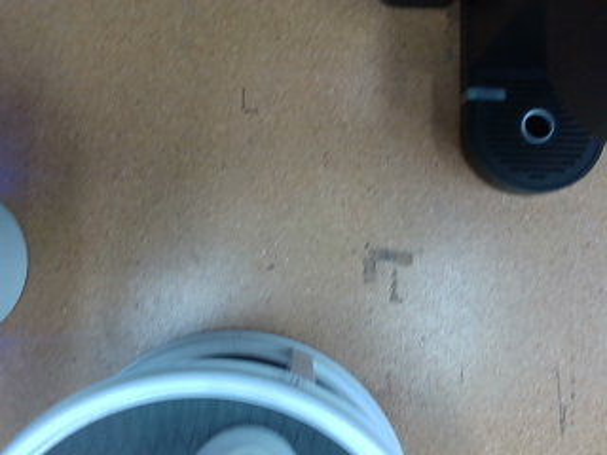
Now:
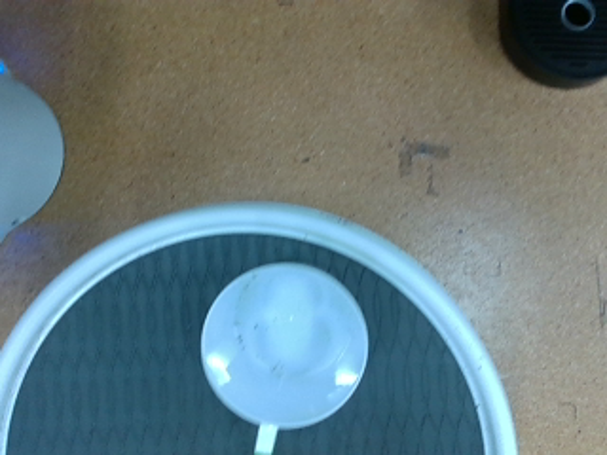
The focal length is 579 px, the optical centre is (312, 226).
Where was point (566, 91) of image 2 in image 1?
[526, 198]
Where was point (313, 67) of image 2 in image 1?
[278, 174]
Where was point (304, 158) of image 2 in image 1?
[269, 264]
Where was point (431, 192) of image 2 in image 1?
[395, 298]
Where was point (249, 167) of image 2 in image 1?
[214, 274]
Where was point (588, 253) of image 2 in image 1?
[549, 359]
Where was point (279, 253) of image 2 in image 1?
[232, 414]
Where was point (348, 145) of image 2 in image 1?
[312, 251]
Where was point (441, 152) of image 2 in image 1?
[404, 258]
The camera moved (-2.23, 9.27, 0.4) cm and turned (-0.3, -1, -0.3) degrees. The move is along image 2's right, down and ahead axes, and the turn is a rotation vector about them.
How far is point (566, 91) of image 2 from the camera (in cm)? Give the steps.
In image 1: (526, 198)
Lens distortion: small
Corrected for the turn = (526, 198) rotated by (0.3, 1, 0.3) degrees = (538, 196)
Parallax in y = 196 − 91 = 105 px
Pixels from centre = 196 − 226 = -30 px
Depth = (focal length × move down − pixels from centre × move ahead) / parallax = (579 × 9.27 − (-30) × 0.4) / 105 = (5367.33 − (-12)) / 105 = 5379.33 / 105 = 51.2 cm
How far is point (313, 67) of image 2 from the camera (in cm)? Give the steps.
In image 1: (278, 174)
Lens distortion: small
Corrected for the turn = (278, 174) rotated by (0.3, 1, 0.3) degrees = (288, 171)
Parallax in y = 171 − 67 = 104 px
Pixels from centre = 171 − 226 = -55 px
Depth = (focal length × move down − pixels from centre × move ahead) / parallax = (579 × 9.27 − (-55) × 0.4) / 104 = (5367.33 − (-22)) / 104 = 5389.33 / 104 = 51.8 cm
